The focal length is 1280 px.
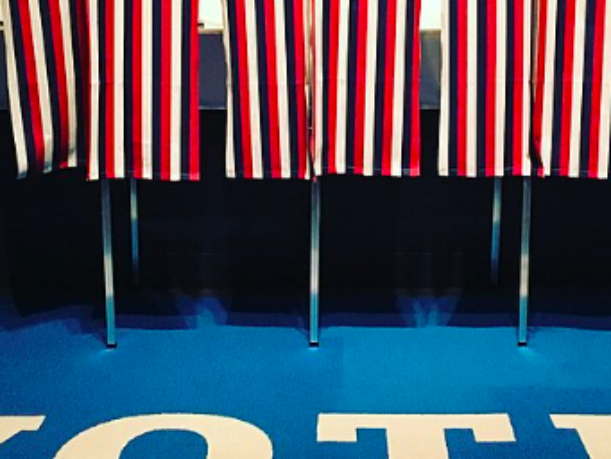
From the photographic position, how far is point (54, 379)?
4290mm

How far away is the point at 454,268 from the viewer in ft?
17.0

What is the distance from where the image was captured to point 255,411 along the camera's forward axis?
13.1ft

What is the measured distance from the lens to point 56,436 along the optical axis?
151 inches

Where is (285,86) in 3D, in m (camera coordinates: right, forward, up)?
(-0.07, 4.33, 0.48)

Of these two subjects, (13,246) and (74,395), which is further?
(13,246)

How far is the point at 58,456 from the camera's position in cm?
371

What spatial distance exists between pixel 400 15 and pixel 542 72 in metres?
0.52

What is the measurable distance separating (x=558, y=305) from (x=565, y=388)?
2.87ft

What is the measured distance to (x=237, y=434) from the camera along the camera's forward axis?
383 cm

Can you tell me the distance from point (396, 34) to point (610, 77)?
29.0 inches

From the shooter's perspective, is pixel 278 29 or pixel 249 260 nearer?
pixel 278 29

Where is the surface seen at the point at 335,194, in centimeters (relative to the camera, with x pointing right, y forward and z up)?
(12, 515, 14)

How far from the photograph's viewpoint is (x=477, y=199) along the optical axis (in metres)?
5.13

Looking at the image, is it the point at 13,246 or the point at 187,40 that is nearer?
the point at 187,40

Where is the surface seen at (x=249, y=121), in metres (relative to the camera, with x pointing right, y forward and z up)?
(-0.19, 4.36, 0.37)

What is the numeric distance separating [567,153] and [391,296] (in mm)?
1068

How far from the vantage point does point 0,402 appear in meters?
4.10

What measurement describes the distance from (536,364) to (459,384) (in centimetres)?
33

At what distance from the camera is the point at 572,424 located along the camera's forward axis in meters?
3.86

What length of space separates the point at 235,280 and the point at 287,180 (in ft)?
1.51
